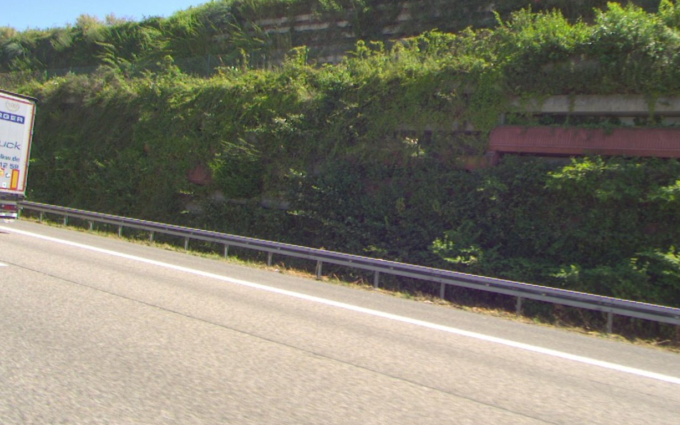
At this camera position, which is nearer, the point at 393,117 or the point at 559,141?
the point at 559,141

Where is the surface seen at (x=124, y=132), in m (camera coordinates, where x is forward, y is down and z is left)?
(28.20, -3.73, 10.47)

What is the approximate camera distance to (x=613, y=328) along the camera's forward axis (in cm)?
1108

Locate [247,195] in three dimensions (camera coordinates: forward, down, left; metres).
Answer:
(22.08, -0.63, 3.60)

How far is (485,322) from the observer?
10743mm

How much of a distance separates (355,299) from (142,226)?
1155 cm

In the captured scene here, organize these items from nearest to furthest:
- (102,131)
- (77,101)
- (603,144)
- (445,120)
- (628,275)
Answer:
(628,275) < (603,144) < (445,120) < (102,131) < (77,101)

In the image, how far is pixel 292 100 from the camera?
22.1m

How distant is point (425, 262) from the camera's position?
16.1 metres

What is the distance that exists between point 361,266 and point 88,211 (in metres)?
18.3

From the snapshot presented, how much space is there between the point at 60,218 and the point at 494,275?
21.9m

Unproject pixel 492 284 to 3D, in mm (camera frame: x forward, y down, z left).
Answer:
(12405, 1610, -3561)

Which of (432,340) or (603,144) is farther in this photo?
(603,144)

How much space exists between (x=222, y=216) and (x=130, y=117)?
939 cm

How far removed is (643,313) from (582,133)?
6.31 meters

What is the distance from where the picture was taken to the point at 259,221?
2090 cm

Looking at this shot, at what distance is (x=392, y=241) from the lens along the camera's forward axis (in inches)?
687

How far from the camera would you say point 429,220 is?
16923 millimetres

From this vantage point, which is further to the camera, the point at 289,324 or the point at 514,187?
the point at 514,187

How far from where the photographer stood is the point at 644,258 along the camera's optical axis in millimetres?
13458

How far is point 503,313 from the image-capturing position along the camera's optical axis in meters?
12.1

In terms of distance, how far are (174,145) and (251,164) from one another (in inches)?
219

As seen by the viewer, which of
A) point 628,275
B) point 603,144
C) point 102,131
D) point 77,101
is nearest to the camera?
point 628,275
